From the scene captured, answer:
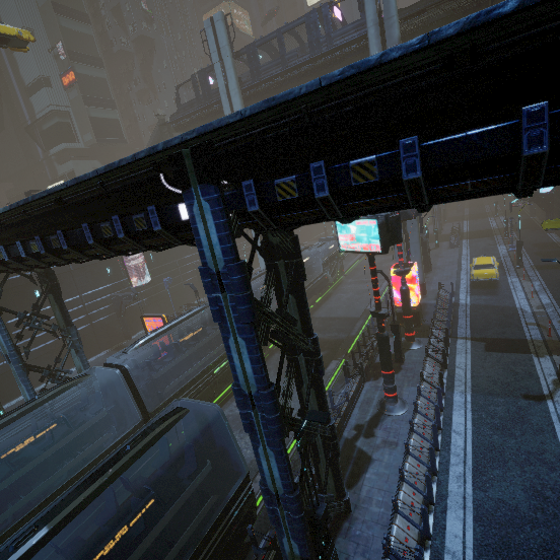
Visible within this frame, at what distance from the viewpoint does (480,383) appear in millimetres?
16067

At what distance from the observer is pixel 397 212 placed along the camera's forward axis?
1252 cm

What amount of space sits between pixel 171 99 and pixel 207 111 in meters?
33.9

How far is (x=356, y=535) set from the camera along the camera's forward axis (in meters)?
10.4

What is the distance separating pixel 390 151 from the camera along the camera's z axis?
4.63m

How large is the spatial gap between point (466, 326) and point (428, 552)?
15421 millimetres

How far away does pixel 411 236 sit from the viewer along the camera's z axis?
27.0 m

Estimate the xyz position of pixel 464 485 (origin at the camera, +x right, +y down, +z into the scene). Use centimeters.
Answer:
(635, 710, 1129)

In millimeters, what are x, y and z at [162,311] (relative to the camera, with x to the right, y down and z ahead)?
(-13776, 3742, 37833)

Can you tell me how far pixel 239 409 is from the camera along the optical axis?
788 centimetres

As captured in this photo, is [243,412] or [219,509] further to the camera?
[219,509]

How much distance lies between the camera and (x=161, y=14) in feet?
191

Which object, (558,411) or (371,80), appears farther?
(558,411)

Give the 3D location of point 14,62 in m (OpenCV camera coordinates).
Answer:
(-38.93, -31.88, 47.13)

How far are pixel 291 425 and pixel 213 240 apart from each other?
5169 mm

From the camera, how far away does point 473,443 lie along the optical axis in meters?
12.8

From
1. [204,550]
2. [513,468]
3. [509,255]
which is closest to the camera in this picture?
[204,550]

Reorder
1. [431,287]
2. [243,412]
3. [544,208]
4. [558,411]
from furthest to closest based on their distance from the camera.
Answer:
[544,208]
[431,287]
[558,411]
[243,412]

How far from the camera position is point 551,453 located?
11773 mm

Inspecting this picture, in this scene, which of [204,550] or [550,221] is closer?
[204,550]

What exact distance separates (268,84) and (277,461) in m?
31.4

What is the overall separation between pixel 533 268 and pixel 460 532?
2704cm

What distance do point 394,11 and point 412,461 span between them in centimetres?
2773
